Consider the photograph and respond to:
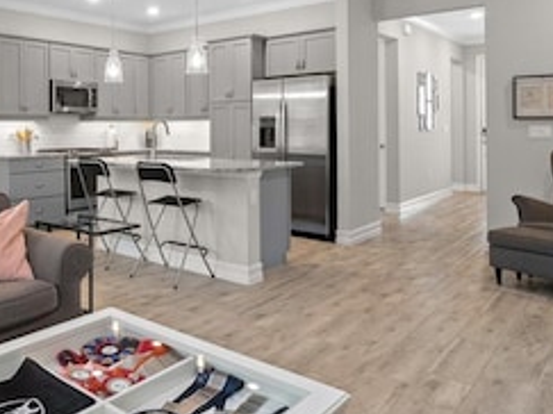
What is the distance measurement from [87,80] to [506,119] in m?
4.64

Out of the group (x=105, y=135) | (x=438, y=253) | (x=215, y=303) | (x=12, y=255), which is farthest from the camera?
(x=105, y=135)

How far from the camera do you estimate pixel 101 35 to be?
7.15 meters

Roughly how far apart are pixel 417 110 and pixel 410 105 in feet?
0.96

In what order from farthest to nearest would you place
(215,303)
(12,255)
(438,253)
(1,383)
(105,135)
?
1. (105,135)
2. (438,253)
3. (215,303)
4. (12,255)
5. (1,383)

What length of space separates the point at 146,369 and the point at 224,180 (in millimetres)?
2864

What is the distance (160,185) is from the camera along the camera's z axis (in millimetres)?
4769

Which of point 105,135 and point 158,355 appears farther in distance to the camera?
point 105,135

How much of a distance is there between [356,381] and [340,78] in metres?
3.79

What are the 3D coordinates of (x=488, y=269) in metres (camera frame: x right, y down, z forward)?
(1.62, 0.47, 5.47)

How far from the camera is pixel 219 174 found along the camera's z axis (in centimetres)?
449

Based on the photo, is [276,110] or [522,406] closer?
[522,406]

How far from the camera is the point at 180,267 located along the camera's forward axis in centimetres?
482

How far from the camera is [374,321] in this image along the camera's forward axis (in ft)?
12.8

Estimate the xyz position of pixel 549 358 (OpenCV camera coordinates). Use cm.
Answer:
(132, 76, 359)

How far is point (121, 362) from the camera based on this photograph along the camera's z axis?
188 cm

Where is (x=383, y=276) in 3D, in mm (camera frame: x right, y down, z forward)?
(757, 532, 5071)

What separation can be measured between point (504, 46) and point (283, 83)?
6.81 feet

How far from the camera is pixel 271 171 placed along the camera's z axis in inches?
194

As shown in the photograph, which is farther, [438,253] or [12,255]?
[438,253]

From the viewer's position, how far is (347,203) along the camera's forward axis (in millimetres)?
6249

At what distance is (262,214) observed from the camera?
4827 millimetres

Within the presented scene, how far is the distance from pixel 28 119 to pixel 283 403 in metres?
5.55
